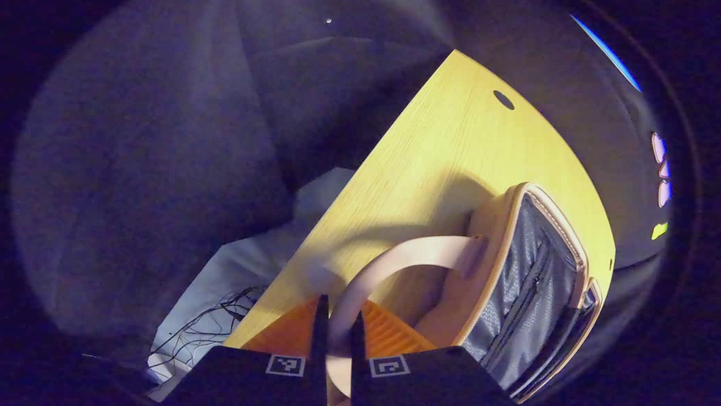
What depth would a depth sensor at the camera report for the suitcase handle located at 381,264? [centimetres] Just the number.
12.2
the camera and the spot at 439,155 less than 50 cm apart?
Yes.
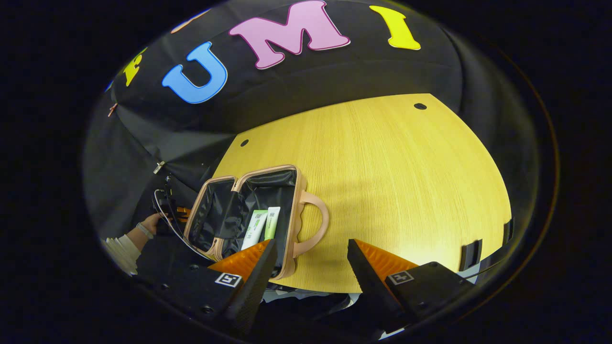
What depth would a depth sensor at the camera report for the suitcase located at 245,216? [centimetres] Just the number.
43.0
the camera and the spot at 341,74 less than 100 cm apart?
Yes.
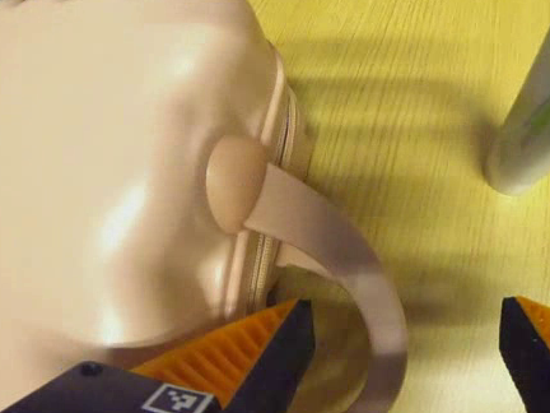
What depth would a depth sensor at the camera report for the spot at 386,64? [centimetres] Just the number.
25.3
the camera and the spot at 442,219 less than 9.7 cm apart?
No.
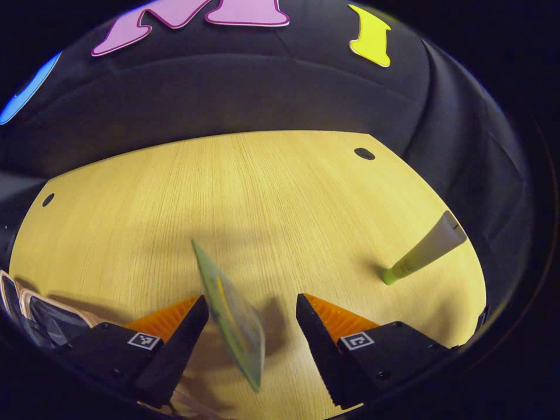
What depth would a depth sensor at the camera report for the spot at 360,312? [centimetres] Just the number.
17.0
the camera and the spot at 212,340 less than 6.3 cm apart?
No.
